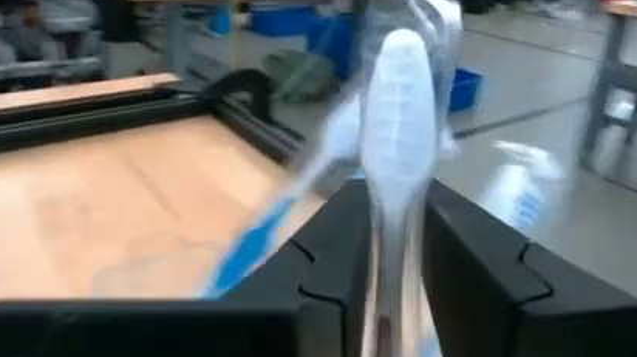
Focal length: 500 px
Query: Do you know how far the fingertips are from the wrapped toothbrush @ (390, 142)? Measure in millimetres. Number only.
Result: 17
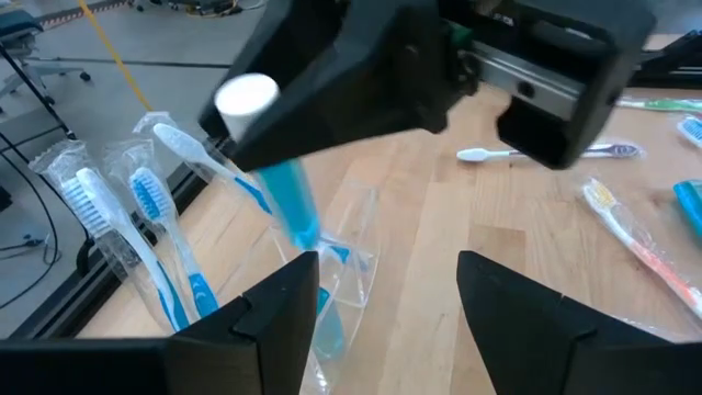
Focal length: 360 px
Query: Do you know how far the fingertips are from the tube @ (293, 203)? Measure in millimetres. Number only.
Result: 65
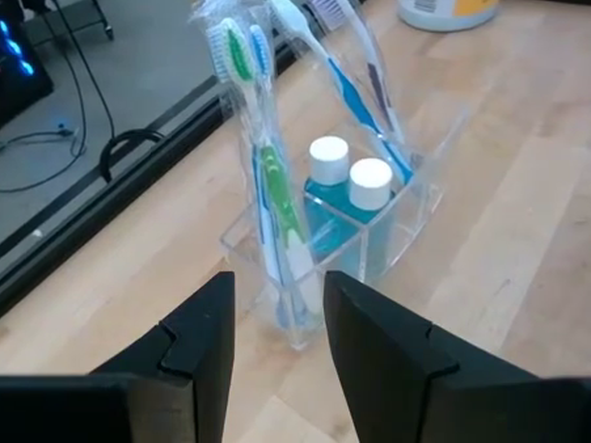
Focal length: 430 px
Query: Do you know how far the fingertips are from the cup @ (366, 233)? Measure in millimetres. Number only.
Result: 138
